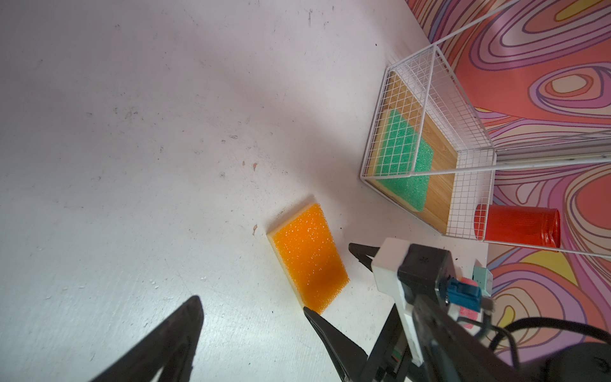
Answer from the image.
1. Tell me whether the jaws would still fall short of the rectangular sponge at (302, 242) once pushed 8.8 cm along their axis.
Yes
2. how far is the rectangular sponge at (302, 242) off the gripper centerline, left or right in cm? Tell me briefly.
0.5 cm left, more or less.
